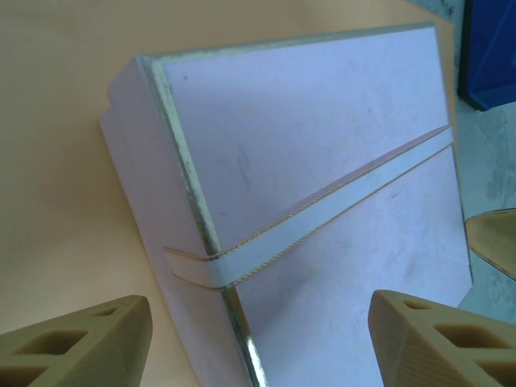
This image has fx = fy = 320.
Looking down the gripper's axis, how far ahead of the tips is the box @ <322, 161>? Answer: 2.7 cm
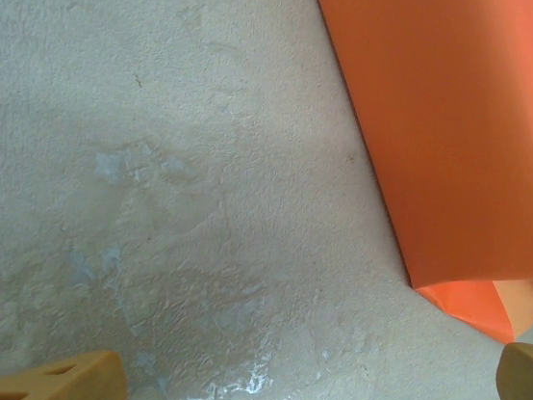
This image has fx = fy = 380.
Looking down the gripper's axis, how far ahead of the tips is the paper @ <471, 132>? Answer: 5.5 cm
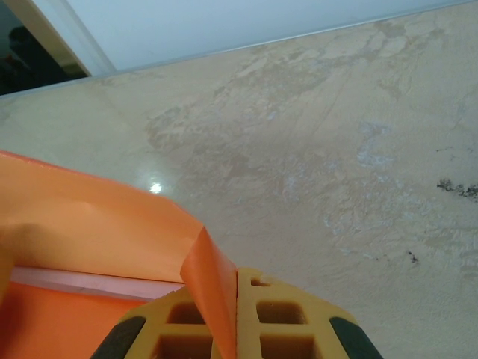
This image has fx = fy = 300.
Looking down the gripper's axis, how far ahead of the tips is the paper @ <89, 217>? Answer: 1.9 cm
